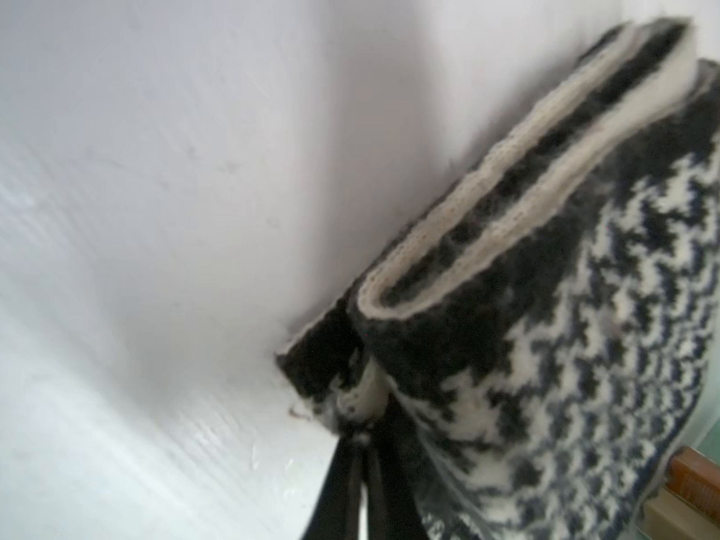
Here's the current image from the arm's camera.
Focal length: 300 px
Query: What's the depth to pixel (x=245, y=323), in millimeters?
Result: About 95 millimeters
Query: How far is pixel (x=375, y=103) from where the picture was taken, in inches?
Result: About 3.6 inches
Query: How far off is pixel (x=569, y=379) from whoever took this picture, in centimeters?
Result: About 10.0 centimeters
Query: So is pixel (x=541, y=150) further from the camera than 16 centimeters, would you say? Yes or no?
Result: No
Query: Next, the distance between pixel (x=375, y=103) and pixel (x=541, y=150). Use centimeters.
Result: About 5.5 centimeters
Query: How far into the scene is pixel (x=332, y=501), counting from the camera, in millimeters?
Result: About 63 millimeters
